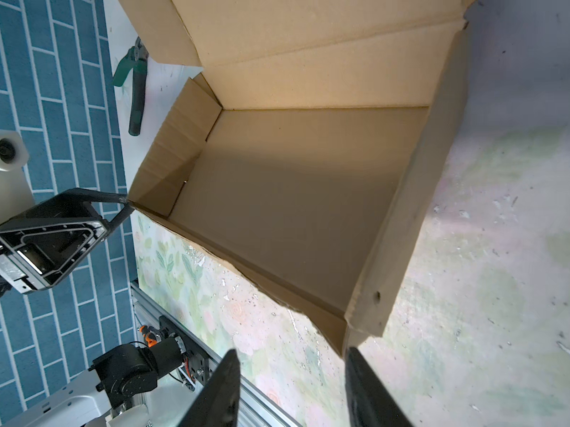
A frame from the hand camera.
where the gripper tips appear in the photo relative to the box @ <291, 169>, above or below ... below
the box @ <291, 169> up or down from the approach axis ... up
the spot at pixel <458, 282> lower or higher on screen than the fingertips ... higher
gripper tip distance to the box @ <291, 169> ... 15.3 centimetres
